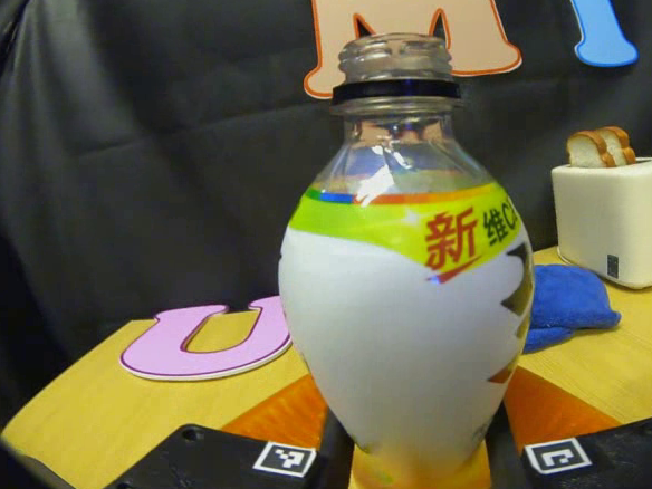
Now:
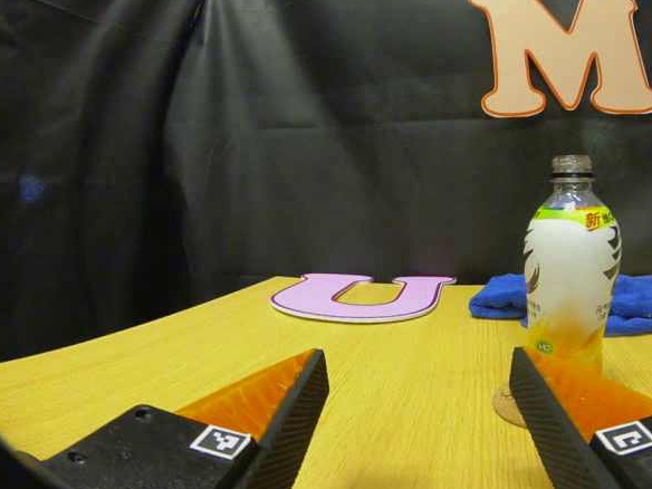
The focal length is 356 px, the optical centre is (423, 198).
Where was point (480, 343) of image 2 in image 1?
hidden
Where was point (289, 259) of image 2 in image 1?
[139, 297]
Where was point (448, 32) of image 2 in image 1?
[265, 8]
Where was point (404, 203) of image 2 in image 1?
[236, 217]
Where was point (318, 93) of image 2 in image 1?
[128, 101]
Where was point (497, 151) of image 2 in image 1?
[330, 139]
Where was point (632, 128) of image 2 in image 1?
[490, 91]
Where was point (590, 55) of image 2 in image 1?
[434, 12]
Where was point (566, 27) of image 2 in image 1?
out of view
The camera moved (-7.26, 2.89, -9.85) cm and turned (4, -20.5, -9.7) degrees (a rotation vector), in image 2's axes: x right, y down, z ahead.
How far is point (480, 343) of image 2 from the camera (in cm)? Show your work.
Match in image 1: hidden, so can't triangulate
Depth by eye ≈ 37.9 cm
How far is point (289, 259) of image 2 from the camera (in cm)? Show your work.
Match in image 1: (139, 297)
Lens distortion: too large to triangulate
Depth by eye ≈ 76.6 cm
